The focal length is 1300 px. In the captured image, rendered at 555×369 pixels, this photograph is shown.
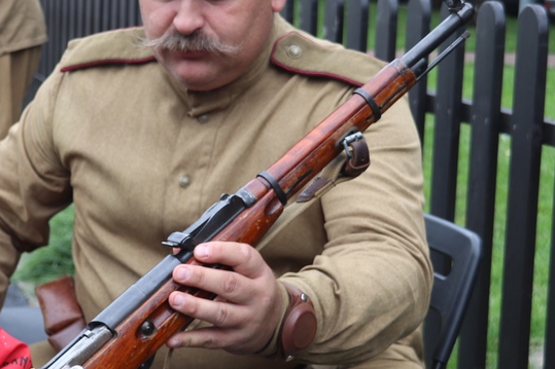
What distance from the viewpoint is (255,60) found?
2.64 m

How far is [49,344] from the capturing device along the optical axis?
9.43ft

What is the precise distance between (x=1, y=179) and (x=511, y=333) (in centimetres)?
147

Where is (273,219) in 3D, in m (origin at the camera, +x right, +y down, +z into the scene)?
(-0.01, 0.06, 2.24)

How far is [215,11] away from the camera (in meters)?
2.55

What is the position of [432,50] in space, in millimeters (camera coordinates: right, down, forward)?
(292, -252, 2471)

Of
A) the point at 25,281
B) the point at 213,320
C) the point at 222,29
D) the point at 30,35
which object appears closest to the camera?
the point at 213,320

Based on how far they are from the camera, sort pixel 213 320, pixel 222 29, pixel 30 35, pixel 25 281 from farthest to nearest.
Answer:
pixel 25 281, pixel 30 35, pixel 222 29, pixel 213 320

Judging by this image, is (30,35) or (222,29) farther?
(30,35)

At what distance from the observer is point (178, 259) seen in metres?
2.08

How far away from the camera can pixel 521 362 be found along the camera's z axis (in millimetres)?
3459

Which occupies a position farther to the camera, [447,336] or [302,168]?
[447,336]

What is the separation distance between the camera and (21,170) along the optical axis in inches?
111

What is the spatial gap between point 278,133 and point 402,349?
0.51 m

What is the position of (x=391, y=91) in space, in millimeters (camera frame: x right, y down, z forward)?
(208, -169, 2390)

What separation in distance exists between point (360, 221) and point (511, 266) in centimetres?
115

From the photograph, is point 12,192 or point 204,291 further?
point 12,192

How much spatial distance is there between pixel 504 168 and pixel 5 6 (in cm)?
443

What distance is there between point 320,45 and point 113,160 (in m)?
0.50

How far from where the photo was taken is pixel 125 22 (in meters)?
6.85

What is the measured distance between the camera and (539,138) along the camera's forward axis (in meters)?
3.41

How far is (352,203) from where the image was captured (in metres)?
2.48

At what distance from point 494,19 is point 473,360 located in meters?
0.97
